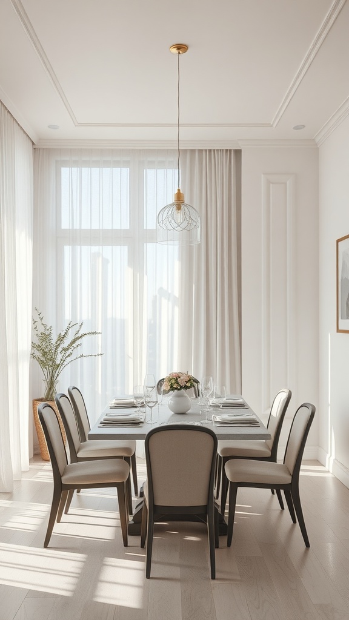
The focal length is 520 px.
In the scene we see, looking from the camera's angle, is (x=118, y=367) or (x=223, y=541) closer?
(x=223, y=541)

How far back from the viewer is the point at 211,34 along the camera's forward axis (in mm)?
3258

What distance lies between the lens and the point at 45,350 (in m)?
5.01

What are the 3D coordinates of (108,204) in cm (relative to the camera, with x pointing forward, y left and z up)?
(541, 69, 110)

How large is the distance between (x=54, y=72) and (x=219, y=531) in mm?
3401

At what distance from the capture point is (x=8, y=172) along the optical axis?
438cm

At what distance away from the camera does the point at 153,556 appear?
3.01 m

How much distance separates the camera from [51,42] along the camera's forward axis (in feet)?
11.0

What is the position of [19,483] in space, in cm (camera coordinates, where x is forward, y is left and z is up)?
(438, 132, -147)

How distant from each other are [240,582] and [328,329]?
9.17 ft

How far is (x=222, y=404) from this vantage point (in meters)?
3.76

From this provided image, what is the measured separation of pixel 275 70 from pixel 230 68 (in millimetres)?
332

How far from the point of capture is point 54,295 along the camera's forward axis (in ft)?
17.6

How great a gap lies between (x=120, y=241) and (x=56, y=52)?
2.16 m

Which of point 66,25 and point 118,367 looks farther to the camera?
point 118,367

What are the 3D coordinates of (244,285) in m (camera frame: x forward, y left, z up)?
(5.22, -0.71, 0.25)

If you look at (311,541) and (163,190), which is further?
(163,190)

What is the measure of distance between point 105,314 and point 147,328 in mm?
464

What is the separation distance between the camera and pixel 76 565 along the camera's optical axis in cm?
291

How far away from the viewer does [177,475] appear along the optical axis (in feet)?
9.04

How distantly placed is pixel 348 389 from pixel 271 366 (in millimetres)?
989
